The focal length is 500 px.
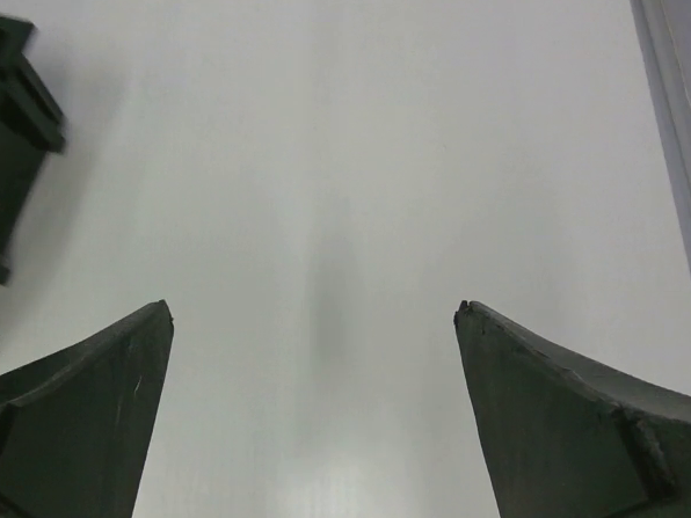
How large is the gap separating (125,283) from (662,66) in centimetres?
46.2

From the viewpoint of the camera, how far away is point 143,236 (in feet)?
1.005

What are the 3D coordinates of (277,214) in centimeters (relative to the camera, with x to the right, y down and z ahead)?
(-4.4, -2.9, 32.4)

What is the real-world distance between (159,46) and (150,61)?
0.014m

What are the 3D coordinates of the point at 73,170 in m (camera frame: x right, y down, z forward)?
(-0.175, -0.057, 0.312)

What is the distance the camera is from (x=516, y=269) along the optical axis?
0.339m

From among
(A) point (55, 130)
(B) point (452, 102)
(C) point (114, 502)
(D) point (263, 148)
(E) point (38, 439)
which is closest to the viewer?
(E) point (38, 439)

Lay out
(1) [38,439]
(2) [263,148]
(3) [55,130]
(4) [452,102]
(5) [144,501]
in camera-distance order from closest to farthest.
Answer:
(1) [38,439] → (5) [144,501] → (3) [55,130] → (2) [263,148] → (4) [452,102]

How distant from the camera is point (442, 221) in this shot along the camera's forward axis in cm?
34.1

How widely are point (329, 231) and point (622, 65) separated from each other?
0.280 m

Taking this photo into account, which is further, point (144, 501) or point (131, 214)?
point (131, 214)

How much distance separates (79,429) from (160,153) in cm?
26.6

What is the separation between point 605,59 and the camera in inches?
16.01

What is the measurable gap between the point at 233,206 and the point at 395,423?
16.7 cm

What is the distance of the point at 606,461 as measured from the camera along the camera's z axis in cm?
7.5

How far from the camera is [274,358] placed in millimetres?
296

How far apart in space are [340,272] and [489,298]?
0.098 m

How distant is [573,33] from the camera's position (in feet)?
1.346

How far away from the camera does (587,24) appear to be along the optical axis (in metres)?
0.415

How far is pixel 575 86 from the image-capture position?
1.292ft

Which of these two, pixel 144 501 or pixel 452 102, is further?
pixel 452 102

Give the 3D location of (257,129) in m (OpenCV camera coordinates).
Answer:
(-0.060, -0.089, 0.341)

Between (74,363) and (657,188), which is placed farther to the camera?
(657,188)
